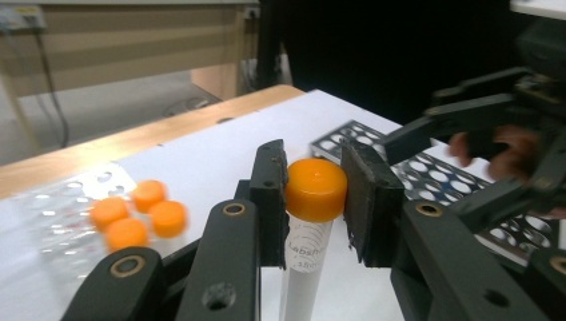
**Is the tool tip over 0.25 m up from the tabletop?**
No

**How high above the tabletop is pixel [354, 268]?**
0.000 m

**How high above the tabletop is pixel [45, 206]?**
0.069 m

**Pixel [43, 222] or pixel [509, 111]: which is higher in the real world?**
Pixel [509, 111]

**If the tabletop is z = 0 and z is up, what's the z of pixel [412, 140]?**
0.153 m

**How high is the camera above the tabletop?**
0.250 m

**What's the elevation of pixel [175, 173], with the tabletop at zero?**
0.000 m

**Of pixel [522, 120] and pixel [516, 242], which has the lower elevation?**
Pixel [516, 242]

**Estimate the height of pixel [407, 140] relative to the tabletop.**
0.153 m

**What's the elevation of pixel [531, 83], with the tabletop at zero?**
0.205 m

